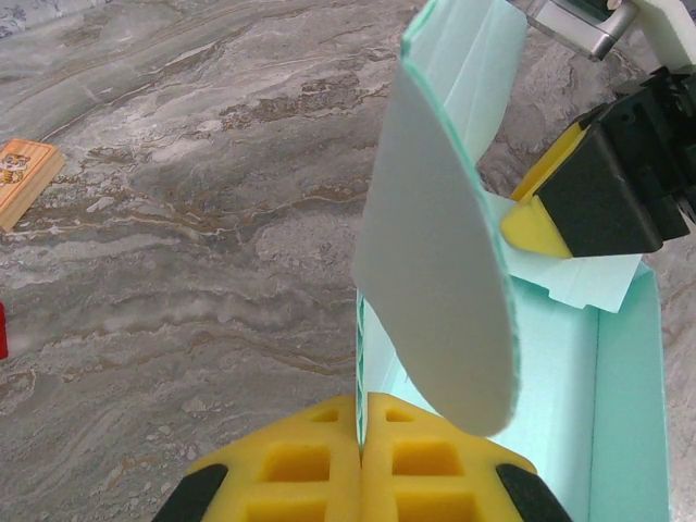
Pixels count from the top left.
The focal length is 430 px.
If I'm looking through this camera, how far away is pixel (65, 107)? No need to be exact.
Around 30 cm.
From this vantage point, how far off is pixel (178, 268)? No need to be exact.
Around 24 cm.
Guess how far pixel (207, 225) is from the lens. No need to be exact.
Around 26 cm.
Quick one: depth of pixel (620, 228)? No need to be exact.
Around 18 cm.
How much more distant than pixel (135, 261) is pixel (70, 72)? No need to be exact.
Around 9 cm.
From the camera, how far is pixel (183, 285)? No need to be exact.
Around 23 cm.
